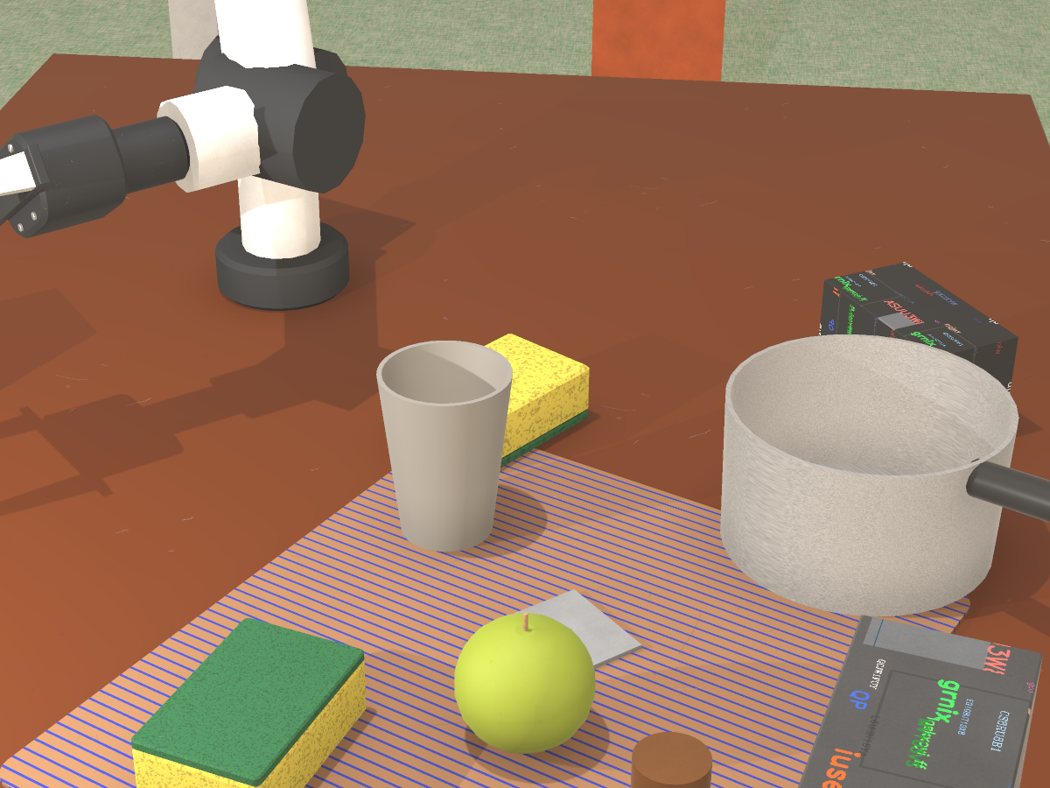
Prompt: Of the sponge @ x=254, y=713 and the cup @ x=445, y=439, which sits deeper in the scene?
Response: cup

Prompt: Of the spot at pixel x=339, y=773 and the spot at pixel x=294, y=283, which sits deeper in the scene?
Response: spot at pixel x=294, y=283

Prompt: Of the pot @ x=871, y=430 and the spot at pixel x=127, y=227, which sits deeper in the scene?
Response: spot at pixel x=127, y=227

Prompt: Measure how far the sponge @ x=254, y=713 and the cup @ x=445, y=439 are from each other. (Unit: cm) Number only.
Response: 22

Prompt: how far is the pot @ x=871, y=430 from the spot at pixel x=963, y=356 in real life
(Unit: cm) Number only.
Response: 8

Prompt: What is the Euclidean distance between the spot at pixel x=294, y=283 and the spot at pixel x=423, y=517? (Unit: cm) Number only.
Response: 34

